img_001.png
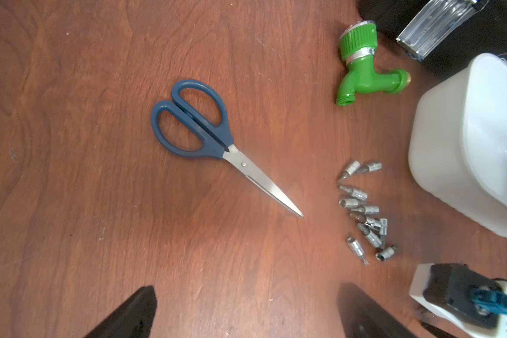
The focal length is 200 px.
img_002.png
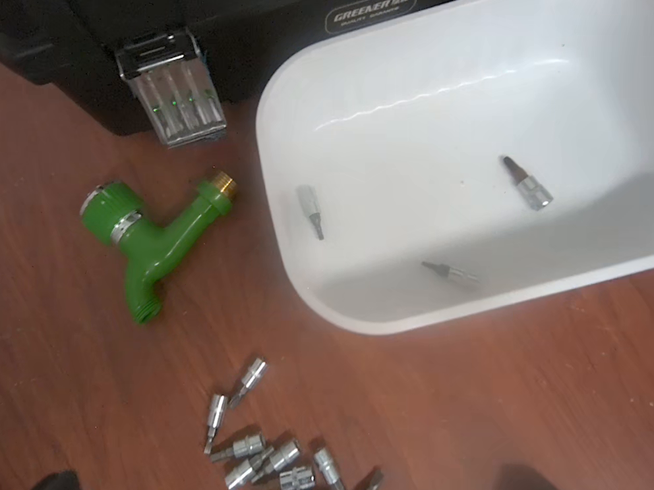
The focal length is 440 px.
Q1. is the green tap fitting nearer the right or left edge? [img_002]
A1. left

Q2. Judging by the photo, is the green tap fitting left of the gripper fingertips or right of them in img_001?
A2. right

